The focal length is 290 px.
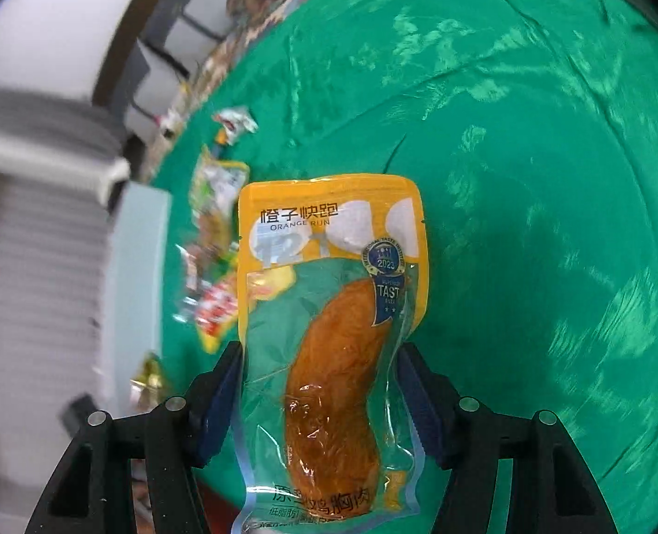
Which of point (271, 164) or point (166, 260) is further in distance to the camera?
point (166, 260)

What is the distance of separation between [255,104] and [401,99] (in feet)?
0.759

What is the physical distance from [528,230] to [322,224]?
3.94 inches

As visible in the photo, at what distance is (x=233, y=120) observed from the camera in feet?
0.997

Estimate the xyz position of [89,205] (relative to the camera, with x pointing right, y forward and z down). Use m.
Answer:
(-2.599, 2.281, -0.693)

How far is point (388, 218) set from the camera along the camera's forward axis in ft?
0.359

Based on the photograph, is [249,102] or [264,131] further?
[249,102]

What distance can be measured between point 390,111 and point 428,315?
142mm

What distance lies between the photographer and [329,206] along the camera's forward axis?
4.36 inches

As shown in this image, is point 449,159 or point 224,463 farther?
point 224,463

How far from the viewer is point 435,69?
15.9cm

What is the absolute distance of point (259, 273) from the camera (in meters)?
0.107

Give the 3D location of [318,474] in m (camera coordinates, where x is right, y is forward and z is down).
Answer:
(-0.003, 0.078, 0.069)

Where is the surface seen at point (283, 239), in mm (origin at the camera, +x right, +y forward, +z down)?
(-17, 109, -11)

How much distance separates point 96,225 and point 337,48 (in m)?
3.313

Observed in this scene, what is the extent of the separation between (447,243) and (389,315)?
0.225 ft

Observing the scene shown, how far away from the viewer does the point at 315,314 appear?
99 mm

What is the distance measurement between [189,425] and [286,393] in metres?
0.037

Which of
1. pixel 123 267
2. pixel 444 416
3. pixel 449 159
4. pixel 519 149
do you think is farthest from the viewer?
pixel 123 267

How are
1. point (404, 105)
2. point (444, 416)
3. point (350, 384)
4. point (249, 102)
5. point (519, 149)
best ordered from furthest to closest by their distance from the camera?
point (249, 102) > point (404, 105) > point (519, 149) > point (350, 384) > point (444, 416)

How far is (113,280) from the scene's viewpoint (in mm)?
407

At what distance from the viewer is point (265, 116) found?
11.90 inches

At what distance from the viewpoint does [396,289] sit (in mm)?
101
